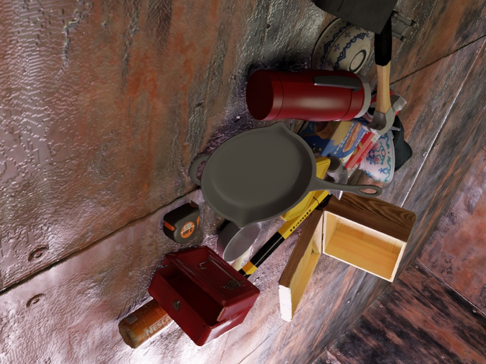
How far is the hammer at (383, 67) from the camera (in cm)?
105.6
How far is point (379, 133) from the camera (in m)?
1.238
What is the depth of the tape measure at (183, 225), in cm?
89.6
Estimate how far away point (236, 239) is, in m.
1.071
